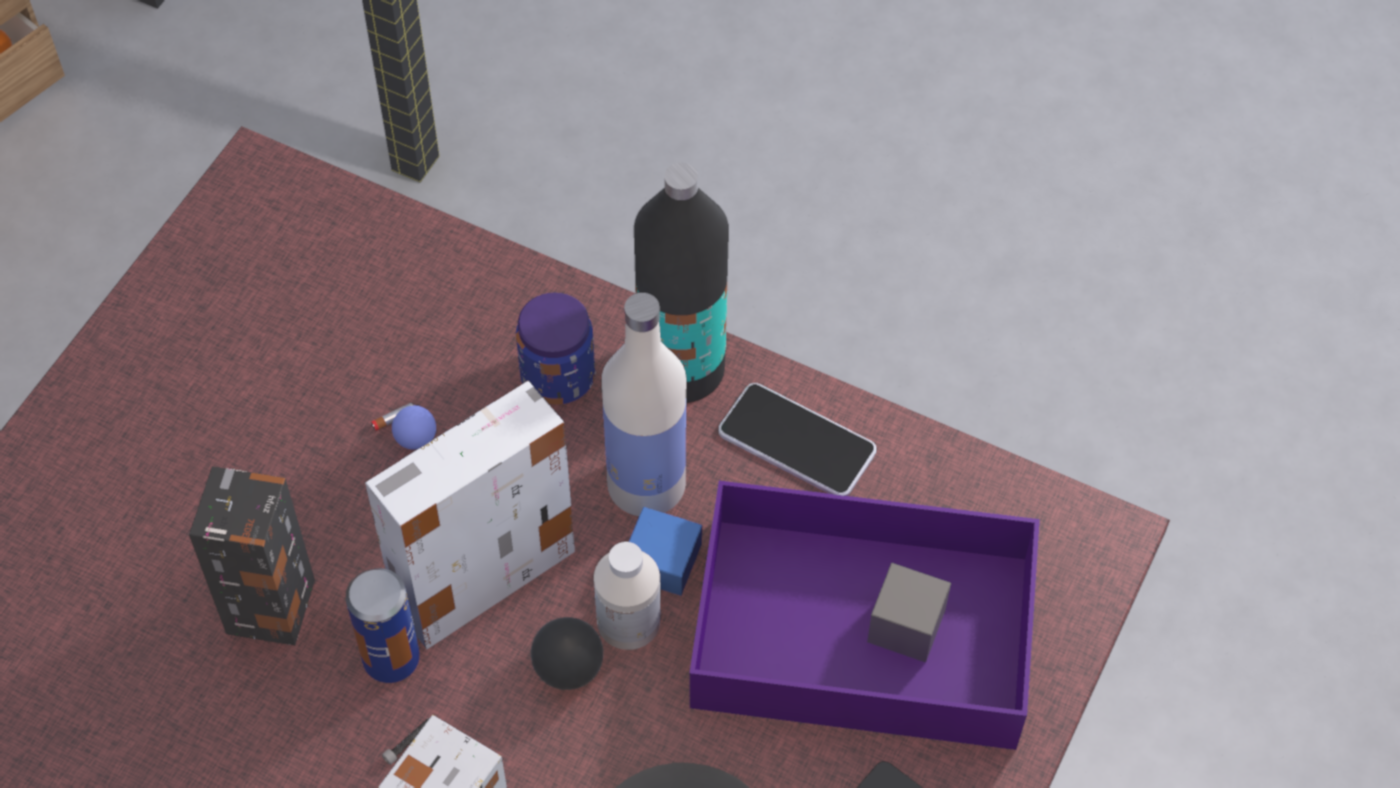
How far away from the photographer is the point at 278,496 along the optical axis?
198.5 centimetres

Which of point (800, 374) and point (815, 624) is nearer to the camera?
point (815, 624)

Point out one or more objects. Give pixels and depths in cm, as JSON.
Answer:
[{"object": "bolt", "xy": [402, 745], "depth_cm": 206.1}, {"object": "jar", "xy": [556, 347], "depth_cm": 218.5}]

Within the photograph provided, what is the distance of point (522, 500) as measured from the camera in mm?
2032

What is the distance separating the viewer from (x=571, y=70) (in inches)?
146.84

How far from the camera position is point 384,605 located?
6.548 feet

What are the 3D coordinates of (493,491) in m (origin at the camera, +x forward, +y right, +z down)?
(1.985, -0.180, 0.085)

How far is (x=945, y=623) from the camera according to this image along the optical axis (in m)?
2.136

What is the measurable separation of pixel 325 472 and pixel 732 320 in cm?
132.5

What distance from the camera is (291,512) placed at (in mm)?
2035

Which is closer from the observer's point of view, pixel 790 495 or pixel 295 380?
pixel 790 495

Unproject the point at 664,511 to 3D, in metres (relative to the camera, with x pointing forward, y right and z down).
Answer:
(2.199, -0.034, 0.113)

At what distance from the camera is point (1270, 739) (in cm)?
310.4

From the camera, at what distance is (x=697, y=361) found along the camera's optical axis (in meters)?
2.209

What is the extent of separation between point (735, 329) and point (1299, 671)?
962 mm

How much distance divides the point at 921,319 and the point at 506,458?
1.603m

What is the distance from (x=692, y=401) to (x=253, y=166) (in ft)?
1.812

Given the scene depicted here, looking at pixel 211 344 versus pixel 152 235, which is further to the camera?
pixel 152 235
